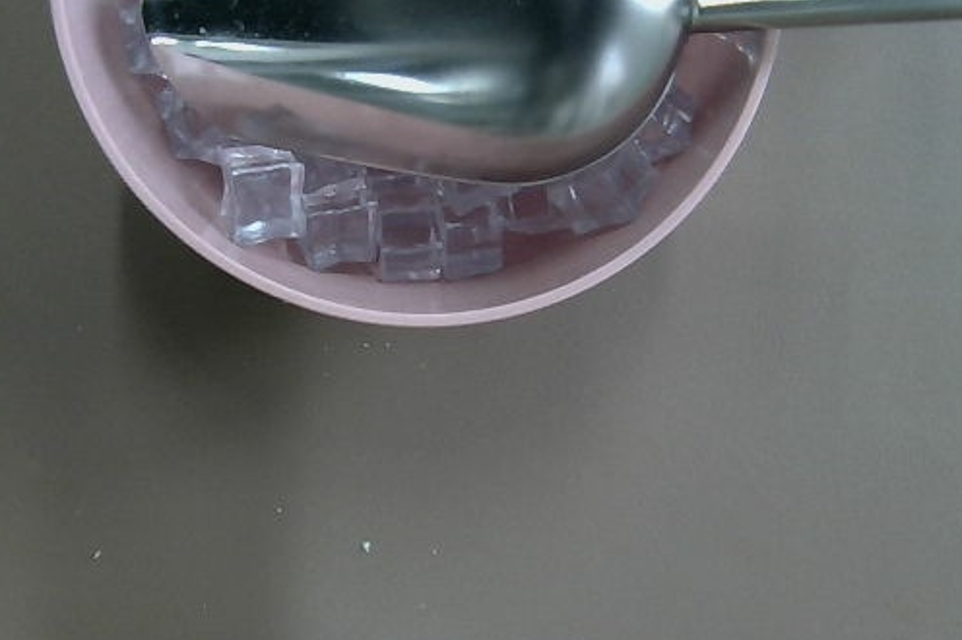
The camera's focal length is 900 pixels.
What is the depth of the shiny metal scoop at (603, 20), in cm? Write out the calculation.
Physical size ≈ 19.9 cm
Opposite edges: (144, 20), (889, 20)
Apparent size = 889 - 144 = 745 px
Distance from the camera = focal length × physical size / apparent size = 900 × 19.9 / 745 = 24.0 cm
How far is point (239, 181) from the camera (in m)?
0.271
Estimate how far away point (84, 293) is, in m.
0.333
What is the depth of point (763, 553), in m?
0.341
